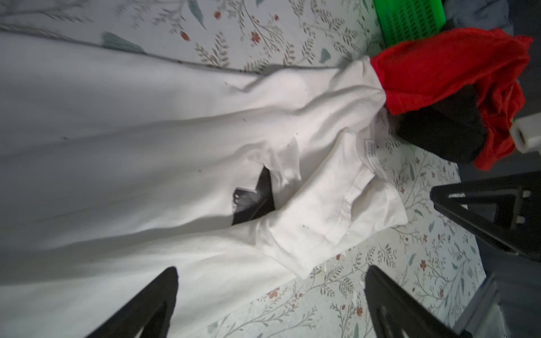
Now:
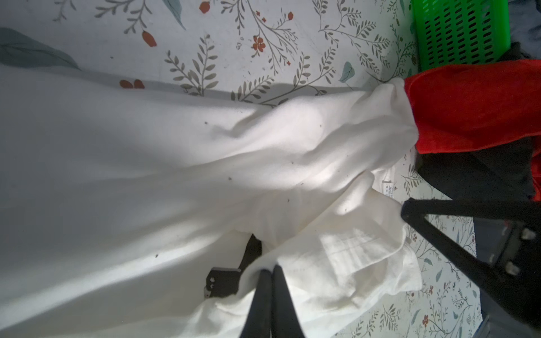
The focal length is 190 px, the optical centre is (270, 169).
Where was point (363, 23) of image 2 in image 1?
[334, 20]
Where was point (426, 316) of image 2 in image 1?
[423, 261]
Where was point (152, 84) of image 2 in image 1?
[188, 63]
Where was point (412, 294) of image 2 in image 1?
[406, 238]
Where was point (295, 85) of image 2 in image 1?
[284, 65]
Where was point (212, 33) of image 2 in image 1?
[223, 31]
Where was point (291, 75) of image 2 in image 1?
[280, 58]
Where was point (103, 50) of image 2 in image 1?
[159, 43]
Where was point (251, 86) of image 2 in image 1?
[253, 66]
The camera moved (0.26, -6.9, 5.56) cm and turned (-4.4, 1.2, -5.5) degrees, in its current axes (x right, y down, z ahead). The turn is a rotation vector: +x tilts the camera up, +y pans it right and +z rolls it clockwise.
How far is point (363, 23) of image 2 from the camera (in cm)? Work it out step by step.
Same point in image 1: (334, 20)
Lens distortion: small, but non-square pixels can throw off triangulation
Depth by eye ≈ 24.3 cm
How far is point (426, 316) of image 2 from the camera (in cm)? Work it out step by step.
Same point in image 1: (423, 261)
Lens distortion: small, but non-square pixels can throw off triangulation
Depth by eye ≈ 31.1 cm
